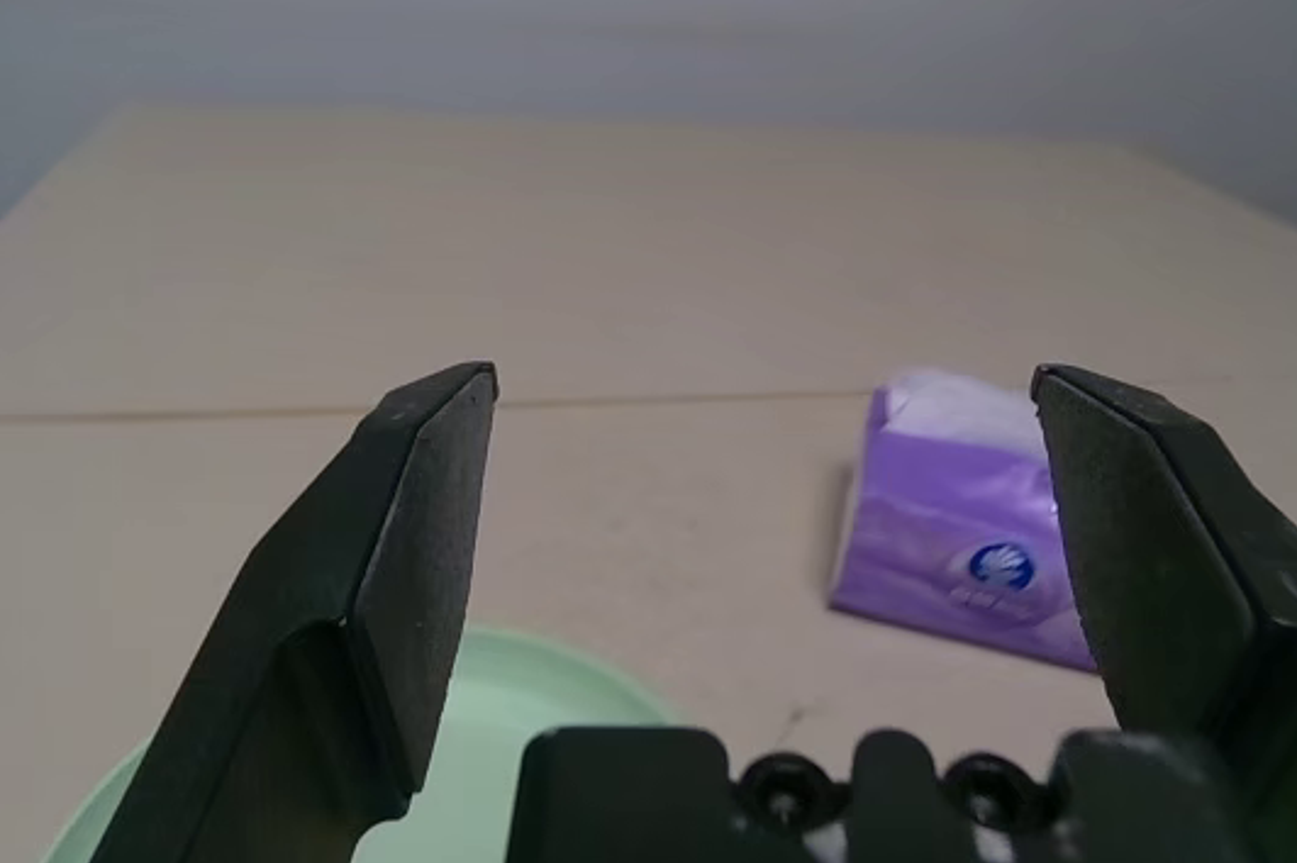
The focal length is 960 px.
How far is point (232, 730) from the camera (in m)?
0.07
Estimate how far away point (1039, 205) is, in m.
0.93
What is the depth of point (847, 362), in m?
0.60
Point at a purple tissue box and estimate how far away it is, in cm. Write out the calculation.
Position in the image: (969, 544)
Edges: (956, 639), (1017, 390)
Span in pixels = sqrt((1017 - 956)^2 + (639 - 390)^2) = 256 px
Actual span ≈ 10.5 cm
Depth = focal length * actual span / span in pixels = 960 * 10.5 / 256 = 39.4 cm
